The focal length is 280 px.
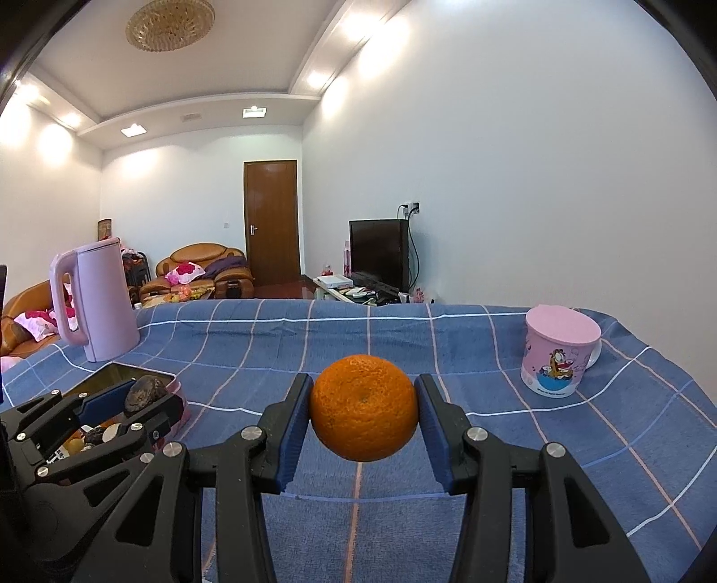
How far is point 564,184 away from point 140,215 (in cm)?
483.5

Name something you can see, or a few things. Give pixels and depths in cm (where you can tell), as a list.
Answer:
- lidded cartoon mug (559,350): 23.5 cm
- round ornate lamp (170,22)
- blue checked cloth (403,340): 36.6 cm
- black television (379,253): 179.7 cm
- brown leather sofa (204,265): 329.1 cm
- pink electric kettle (96,300)

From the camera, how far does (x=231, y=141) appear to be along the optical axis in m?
3.400

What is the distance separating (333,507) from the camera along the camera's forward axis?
15.6 cm

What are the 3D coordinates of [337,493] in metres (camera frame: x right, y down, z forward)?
(-0.018, 0.135, 0.169)

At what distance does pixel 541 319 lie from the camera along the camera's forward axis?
27.6 centimetres

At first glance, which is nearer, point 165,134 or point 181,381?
point 181,381

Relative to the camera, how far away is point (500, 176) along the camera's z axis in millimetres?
993

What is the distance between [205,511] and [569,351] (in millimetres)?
362

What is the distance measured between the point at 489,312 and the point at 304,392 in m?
0.344

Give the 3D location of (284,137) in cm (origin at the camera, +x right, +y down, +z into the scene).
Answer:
(-125.2, -278.4, 374.5)

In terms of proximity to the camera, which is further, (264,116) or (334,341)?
(264,116)

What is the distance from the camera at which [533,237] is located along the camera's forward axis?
0.918 m

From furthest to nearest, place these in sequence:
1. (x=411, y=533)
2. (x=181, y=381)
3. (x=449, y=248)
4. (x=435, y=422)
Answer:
(x=449, y=248), (x=181, y=381), (x=411, y=533), (x=435, y=422)

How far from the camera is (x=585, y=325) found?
9.66 inches

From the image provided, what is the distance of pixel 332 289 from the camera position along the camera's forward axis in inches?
82.09

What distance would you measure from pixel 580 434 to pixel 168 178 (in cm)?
480.7

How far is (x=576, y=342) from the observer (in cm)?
22.1
